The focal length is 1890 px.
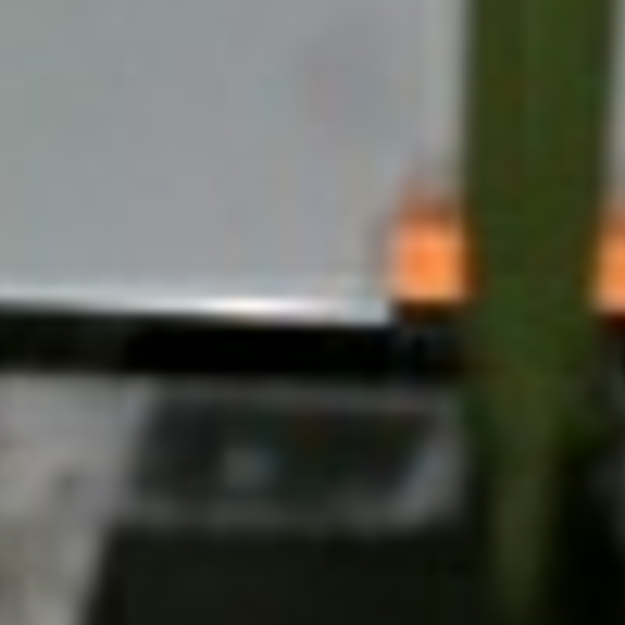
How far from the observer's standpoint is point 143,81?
365 millimetres

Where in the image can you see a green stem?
(543, 43)

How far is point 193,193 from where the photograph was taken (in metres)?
0.374

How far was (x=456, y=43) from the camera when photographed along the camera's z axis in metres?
0.352

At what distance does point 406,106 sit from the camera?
14.15 inches

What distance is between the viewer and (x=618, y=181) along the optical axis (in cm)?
35.7

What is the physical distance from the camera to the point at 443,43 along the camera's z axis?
35.3 centimetres

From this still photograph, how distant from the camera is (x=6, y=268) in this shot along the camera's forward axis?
387 millimetres

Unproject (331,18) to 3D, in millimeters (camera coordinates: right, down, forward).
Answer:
(4, -55, 354)

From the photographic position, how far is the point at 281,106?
0.363m

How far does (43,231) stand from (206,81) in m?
0.048

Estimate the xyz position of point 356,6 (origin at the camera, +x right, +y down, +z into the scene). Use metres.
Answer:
(0.008, -0.057, 0.352)
